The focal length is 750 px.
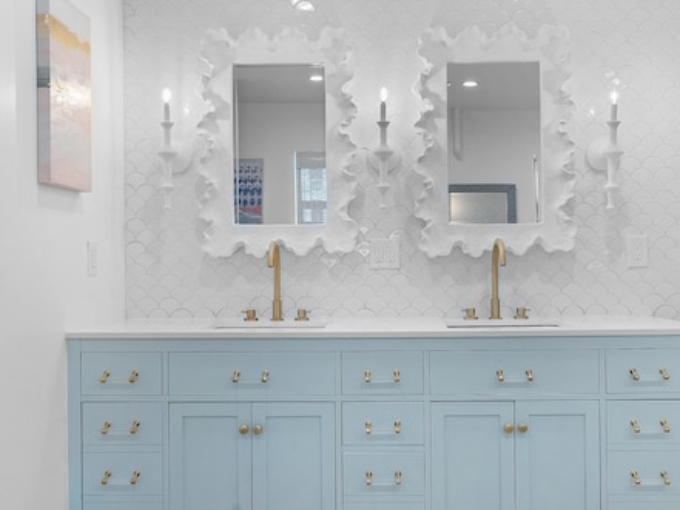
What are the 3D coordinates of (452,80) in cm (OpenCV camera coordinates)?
(43, -67, 289)

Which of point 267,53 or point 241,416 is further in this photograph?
point 267,53

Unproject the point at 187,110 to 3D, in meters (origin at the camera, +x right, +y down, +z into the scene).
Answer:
(-0.60, -0.57, 2.99)

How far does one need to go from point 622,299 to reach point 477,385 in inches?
33.6

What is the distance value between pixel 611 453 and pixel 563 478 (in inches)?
6.8

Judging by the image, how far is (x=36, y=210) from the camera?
2.26 m

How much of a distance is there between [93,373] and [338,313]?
941mm

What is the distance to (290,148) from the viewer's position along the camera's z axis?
2930 mm

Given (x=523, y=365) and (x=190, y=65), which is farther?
(x=190, y=65)

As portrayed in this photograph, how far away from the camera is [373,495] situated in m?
2.41

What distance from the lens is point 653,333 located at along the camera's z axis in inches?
92.5

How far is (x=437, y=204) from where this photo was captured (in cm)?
287

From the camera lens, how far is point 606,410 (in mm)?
2356

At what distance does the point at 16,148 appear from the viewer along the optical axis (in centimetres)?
213

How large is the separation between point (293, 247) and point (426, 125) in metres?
0.69

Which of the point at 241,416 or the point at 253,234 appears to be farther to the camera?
the point at 253,234

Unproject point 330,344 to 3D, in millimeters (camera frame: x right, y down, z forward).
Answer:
(-29, 290, 2425)

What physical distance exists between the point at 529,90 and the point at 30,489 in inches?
86.5

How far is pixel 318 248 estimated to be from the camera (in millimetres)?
2946

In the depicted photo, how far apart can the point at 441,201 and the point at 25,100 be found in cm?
147

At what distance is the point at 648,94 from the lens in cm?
288
